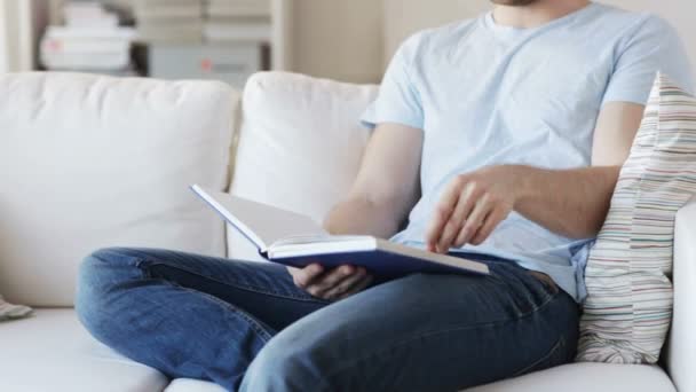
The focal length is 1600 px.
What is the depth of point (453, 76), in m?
2.471
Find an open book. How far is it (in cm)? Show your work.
Location: (326, 247)
Edge pixels: (191, 187), (487, 274)
Apparent size = √((487 - 191)² + (274 - 187)²) = 309 px
Real size ≈ 37.7 cm
Depth = focal length × real size / apparent size = 1600 × 37.7 / 309 = 195.2 cm
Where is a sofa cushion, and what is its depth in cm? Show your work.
Location: (298, 146)
Edge pixels: (238, 258), (332, 81)
Apparent size = √((332 - 238)² + (258 - 81)²) = 200 px
Real size ≈ 33.2 cm
Depth = focal length × real size / apparent size = 1600 × 33.2 / 200 = 265.6 cm
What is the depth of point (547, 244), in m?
2.244
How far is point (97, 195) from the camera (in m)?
2.616
